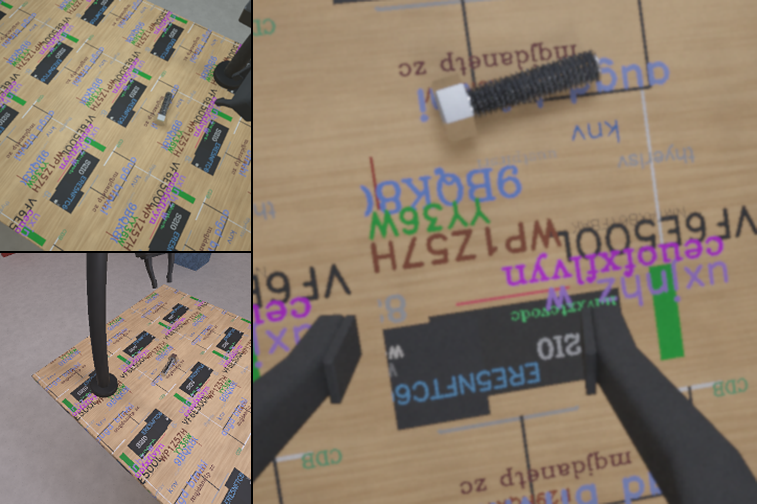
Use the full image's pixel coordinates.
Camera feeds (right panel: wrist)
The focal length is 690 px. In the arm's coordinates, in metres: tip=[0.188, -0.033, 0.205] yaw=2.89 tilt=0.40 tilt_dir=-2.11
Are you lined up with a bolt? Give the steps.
Bolt: at (510, 91)
Going straight down, the gripper lands at: (469, 262)
Gap right in the picture ≈ 0.026 m
Gap up in the picture ≈ 0.096 m
Picture right, in the arm's axes = (cos(yaw), sin(yaw)) = (cos(2.89), sin(2.89)) = (-0.969, 0.249)
Picture up, in the arm's axes = (-sin(yaw), cos(yaw)) = (-0.249, -0.969)
Move = gap right * picture right + gap up * picture up = 0.026 * (-0.969, 0.249) + 0.096 * (-0.249, -0.969) = (-0.049, -0.087) m
Target = tip + move = (0.188, -0.033) + (-0.049, -0.087) = (0.139, -0.120) m
Distance to move = sqrt((-0.049)^2 + (-0.087)^2) = 0.100 m
Lined up (within 0.02 m)? 0.100 >= 0.02, so no
